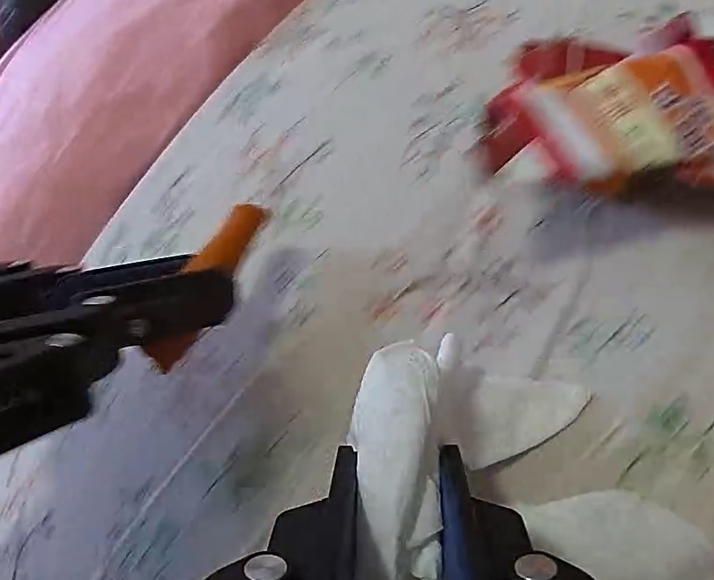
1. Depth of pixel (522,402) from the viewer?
Approximately 14 centimetres.
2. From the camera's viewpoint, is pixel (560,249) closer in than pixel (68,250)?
Yep
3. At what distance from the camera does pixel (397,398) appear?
That's 12 centimetres.
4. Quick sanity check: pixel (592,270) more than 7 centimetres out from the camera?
Yep
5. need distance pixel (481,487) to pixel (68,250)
It comes to 26 centimetres.
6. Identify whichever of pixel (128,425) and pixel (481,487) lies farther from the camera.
The farther one is pixel (128,425).
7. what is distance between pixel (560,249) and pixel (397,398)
About 8 centimetres apart.
